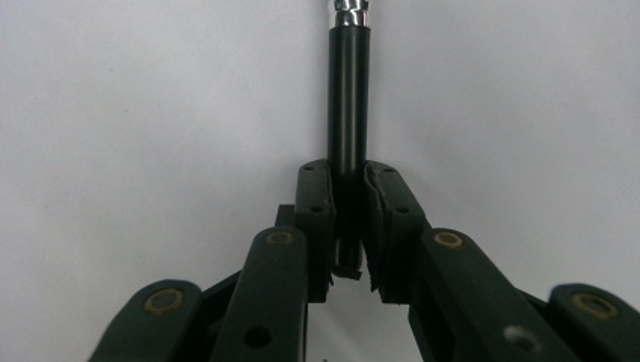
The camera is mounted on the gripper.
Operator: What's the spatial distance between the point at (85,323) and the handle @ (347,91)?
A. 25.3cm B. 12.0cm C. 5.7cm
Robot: B
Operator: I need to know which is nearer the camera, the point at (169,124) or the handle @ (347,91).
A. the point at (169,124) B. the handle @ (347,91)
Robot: B
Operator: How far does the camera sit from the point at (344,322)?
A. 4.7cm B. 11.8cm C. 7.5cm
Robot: B
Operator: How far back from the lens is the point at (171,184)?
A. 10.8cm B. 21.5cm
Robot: A
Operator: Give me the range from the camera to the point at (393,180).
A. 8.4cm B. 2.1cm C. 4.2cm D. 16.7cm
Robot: A
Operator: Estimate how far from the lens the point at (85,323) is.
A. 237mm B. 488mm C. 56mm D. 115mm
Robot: D
